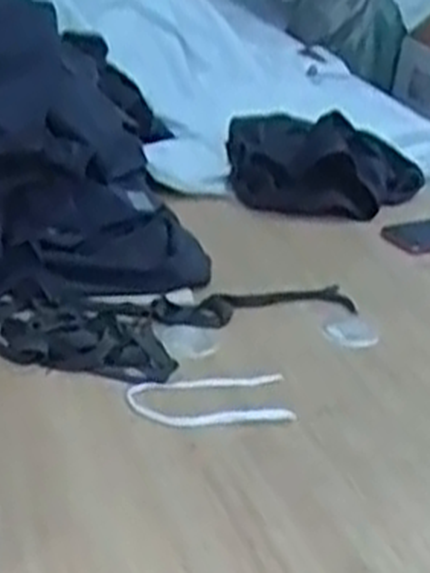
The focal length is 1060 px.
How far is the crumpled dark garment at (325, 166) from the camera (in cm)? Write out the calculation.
Endpoints: (227, 156), (423, 174)
Physical size ≈ 29.5 cm
Apparent size = √((423 - 227)² + (174 - 156)²) = 197 px
Depth = focal length · physical size / apparent size = 1060 · 29.5 / 197 = 158.7 cm
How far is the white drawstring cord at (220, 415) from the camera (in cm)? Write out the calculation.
Endpoints: (126, 390), (283, 379)
Physical size ≈ 15.8 cm
Apparent size = √((283 - 126)² + (390 - 379)²) = 157 px
Depth = focal length · physical size / apparent size = 1060 · 15.8 / 157 = 106.7 cm
